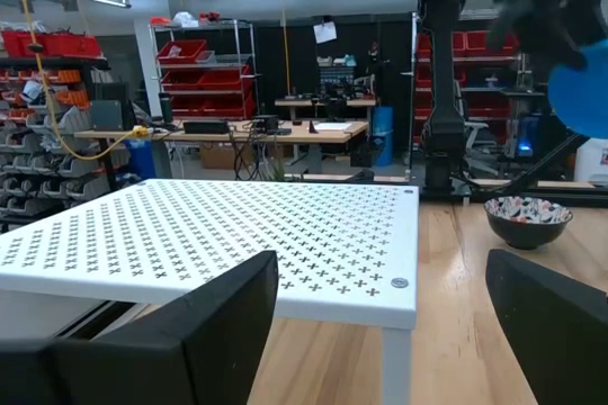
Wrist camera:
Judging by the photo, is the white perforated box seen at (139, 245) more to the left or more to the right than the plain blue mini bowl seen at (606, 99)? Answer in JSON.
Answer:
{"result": "left"}
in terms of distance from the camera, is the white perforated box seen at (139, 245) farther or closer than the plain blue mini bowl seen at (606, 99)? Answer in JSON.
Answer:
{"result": "closer"}
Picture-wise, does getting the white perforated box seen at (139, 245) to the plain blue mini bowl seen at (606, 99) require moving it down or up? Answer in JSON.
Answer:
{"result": "up"}
